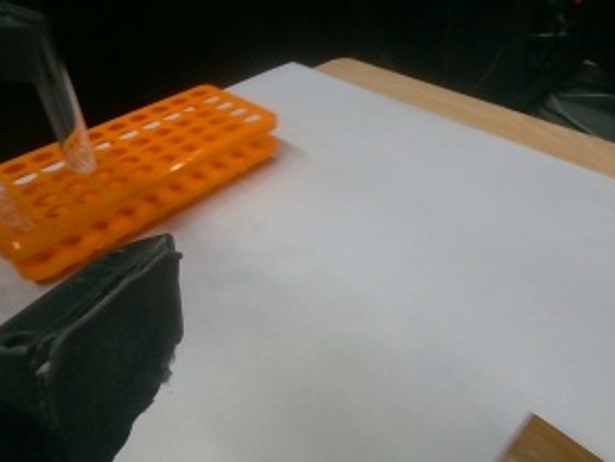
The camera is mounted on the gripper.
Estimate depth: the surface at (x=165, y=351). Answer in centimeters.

8 cm

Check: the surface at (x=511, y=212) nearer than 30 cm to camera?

No

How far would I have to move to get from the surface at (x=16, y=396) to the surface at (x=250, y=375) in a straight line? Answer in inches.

9 in

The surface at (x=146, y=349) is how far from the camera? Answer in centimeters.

8 cm

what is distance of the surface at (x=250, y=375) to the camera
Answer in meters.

0.28 m

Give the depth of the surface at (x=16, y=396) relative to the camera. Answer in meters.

0.06 m

